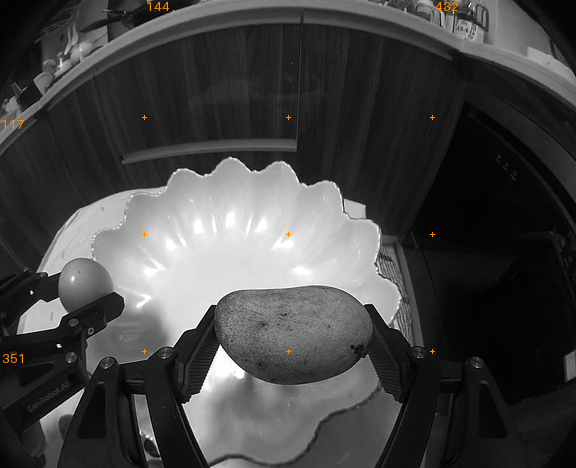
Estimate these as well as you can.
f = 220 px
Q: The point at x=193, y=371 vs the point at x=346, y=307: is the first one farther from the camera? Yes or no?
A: no
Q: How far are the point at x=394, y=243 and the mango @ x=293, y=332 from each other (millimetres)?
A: About 828mm, straight-line.
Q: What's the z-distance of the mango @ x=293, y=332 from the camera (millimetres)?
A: About 86mm from the camera.
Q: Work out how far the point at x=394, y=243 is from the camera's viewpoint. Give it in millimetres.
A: It's about 808mm away.
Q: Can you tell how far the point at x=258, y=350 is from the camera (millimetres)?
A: 84mm from the camera.
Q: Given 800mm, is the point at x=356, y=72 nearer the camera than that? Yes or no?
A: yes
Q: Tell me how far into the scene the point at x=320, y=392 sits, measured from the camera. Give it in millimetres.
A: Looks like 129mm.
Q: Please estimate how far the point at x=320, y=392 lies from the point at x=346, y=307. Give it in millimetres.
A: 81mm or so.
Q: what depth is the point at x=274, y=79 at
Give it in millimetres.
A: Close to 391mm.
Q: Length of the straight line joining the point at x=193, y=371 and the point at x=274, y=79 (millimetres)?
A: I get 535mm.
